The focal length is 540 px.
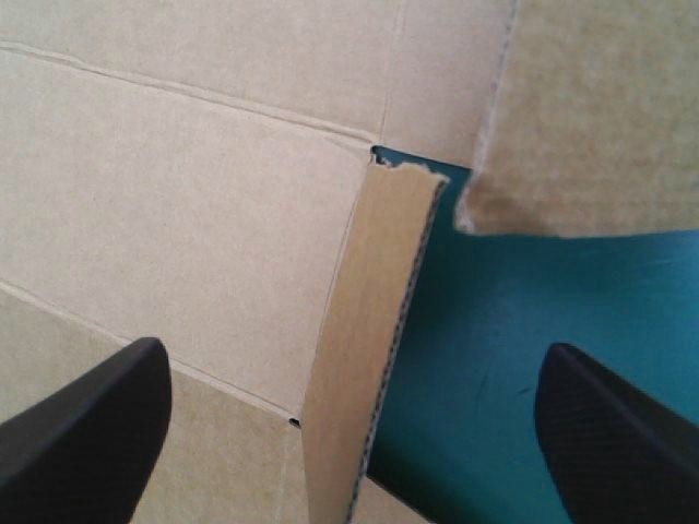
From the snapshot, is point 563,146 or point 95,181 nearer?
point 563,146

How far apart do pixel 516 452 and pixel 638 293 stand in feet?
0.222

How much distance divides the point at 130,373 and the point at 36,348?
209mm

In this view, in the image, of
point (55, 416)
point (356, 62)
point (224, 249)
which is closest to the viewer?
point (55, 416)

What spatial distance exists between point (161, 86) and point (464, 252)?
0.435 ft

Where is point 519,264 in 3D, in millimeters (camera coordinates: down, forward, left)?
(9, 171, -54)

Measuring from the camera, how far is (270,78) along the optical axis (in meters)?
0.192

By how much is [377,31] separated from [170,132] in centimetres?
9.2

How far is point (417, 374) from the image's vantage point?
192 millimetres

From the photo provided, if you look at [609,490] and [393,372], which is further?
[393,372]

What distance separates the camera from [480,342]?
0.181 metres

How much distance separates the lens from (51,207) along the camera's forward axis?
9.79 inches

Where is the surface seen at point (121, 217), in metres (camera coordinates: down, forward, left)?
(-0.008, 0.232, 0.097)

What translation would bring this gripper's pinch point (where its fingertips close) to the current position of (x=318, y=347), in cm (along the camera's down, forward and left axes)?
(1.0, 8.0, 1.3)

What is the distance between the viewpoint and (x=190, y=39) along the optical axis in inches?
7.95

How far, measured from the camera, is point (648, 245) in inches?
6.10

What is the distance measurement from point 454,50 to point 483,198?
0.046m

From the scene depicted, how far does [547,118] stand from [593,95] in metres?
0.013

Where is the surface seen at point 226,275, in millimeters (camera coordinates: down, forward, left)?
(16, 216, 49)

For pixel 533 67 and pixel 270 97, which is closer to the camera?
pixel 533 67

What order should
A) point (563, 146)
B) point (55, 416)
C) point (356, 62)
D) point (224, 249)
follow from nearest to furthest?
point (55, 416) → point (563, 146) → point (356, 62) → point (224, 249)

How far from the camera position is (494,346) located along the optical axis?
17.9 cm

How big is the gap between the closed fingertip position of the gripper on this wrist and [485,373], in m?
0.076

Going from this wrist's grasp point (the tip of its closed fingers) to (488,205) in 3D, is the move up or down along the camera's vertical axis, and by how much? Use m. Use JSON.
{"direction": "up", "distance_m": 0.042}

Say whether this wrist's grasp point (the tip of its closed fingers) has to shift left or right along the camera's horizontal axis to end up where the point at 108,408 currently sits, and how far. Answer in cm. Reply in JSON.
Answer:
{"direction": "left", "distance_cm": 4.3}

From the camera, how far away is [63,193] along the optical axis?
0.243 m

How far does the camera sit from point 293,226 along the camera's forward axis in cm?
20.0
